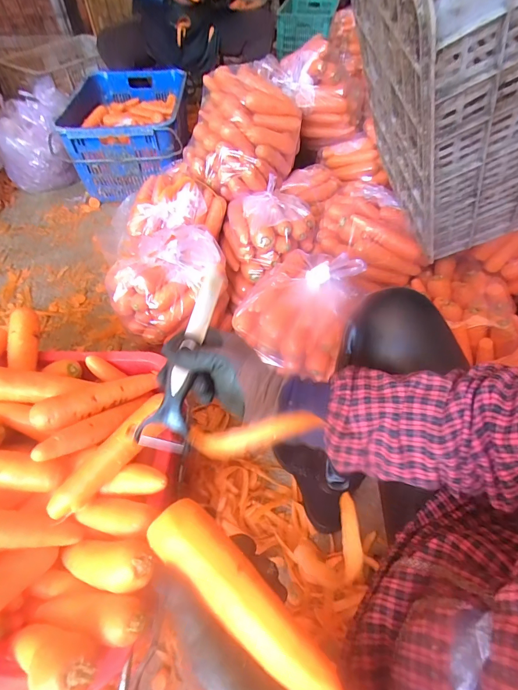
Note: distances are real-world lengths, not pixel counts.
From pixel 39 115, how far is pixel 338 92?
1.05 m

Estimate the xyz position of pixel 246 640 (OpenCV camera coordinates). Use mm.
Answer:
(-9, 210, 256)

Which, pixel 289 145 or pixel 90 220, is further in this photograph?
pixel 90 220

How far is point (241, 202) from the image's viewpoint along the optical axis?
96.2 cm

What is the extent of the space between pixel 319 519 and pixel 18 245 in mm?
1336

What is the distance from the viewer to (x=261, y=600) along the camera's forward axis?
0.27 metres

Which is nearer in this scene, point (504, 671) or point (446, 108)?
point (504, 671)

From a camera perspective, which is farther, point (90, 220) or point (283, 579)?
point (90, 220)

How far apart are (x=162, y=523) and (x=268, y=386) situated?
5.98 inches

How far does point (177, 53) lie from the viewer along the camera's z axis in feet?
5.58

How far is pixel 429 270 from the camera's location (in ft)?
2.86

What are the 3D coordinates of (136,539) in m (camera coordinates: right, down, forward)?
(-0.138, 0.219, 0.405)

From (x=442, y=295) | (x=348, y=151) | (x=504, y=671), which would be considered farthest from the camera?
(x=348, y=151)

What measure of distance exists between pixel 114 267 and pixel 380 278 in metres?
0.61

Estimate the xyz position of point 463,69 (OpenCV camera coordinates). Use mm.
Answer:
(235, -316, 412)

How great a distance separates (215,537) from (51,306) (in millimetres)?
1025

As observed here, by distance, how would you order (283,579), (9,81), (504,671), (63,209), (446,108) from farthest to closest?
(9,81) > (63,209) > (283,579) > (446,108) > (504,671)

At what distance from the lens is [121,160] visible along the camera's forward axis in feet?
4.27

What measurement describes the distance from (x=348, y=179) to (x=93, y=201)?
0.98m

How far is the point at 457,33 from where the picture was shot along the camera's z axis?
14.84 inches

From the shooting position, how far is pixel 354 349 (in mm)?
469

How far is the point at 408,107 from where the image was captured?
0.52 meters

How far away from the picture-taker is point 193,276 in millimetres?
775
